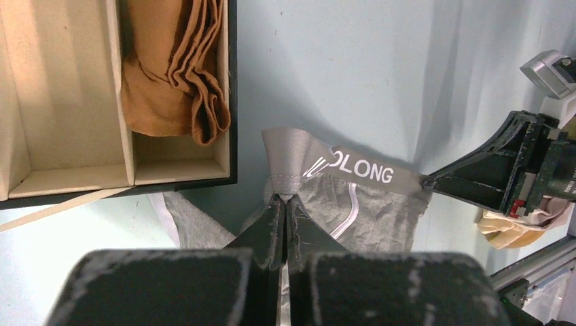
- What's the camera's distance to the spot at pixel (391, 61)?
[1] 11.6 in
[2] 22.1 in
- 1
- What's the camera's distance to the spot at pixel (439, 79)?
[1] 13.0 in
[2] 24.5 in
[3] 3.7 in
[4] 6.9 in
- 1
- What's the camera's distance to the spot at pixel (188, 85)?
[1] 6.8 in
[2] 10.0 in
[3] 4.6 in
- 1
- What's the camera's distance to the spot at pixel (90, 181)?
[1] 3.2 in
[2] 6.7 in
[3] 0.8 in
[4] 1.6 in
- 2
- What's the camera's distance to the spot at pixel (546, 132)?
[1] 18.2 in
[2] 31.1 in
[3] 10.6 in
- 3
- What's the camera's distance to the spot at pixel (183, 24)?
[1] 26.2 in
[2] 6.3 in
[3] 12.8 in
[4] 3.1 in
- 2
